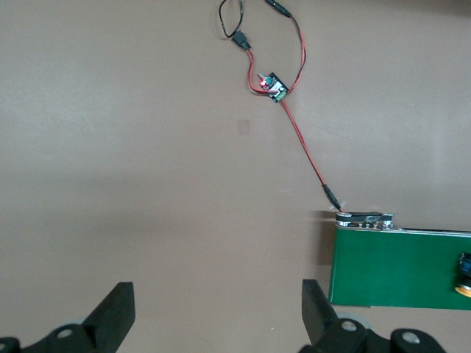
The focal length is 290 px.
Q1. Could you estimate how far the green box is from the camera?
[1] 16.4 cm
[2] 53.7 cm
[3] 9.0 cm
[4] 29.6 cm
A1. [2] 53.7 cm

